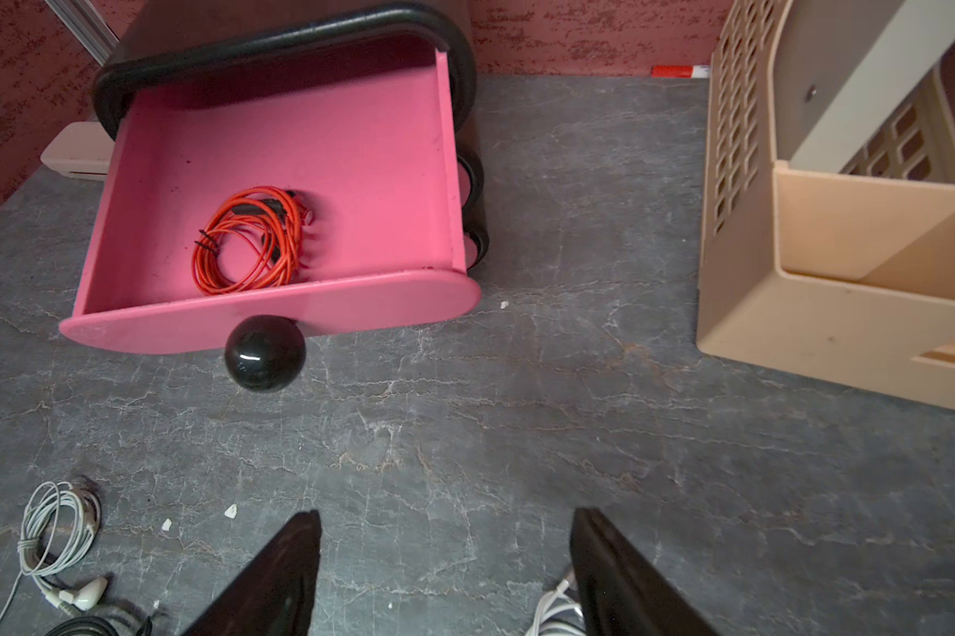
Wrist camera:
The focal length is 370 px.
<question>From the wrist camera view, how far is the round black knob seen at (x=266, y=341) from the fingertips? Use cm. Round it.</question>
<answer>approximately 9 cm</answer>
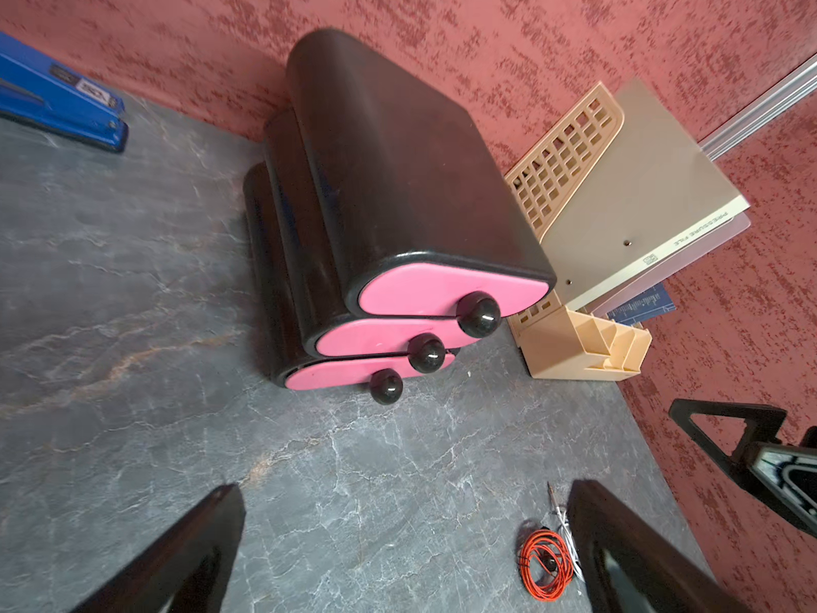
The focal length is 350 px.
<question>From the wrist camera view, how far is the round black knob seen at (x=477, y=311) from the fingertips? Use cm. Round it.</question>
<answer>approximately 15 cm</answer>
